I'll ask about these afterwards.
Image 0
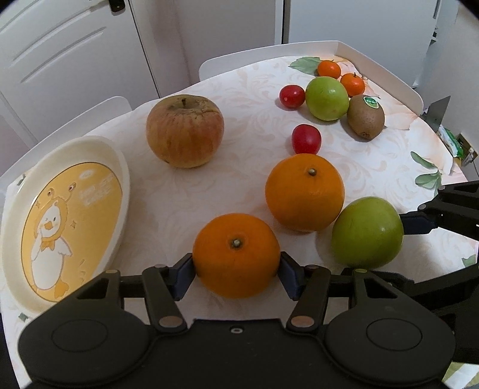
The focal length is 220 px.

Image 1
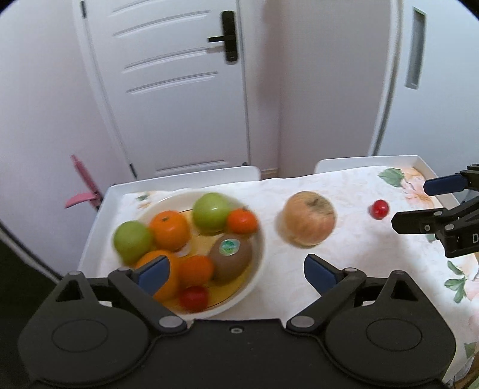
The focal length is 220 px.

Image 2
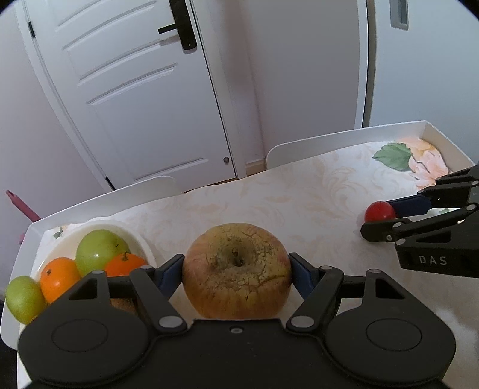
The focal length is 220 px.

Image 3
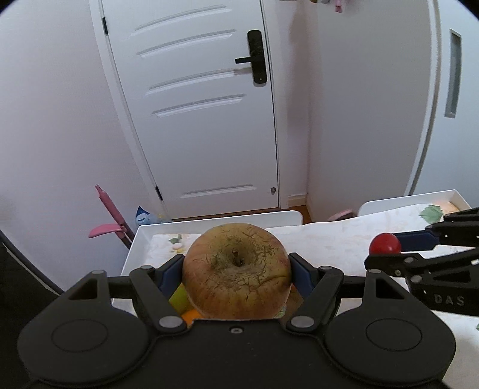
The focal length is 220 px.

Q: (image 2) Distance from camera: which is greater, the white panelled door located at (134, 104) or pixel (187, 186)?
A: I think pixel (187, 186).
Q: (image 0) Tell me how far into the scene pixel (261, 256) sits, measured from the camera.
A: Roughly 124mm.
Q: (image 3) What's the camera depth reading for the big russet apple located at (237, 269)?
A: Depth: 120mm.
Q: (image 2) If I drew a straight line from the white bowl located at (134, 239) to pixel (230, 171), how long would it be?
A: I'd say 1195mm.
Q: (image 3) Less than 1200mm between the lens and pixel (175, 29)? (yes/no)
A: Yes.
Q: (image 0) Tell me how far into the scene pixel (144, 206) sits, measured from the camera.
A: The camera is 195mm from pixel (144, 206).
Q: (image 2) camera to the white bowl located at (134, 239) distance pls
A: It's roughly 192mm from the lens.
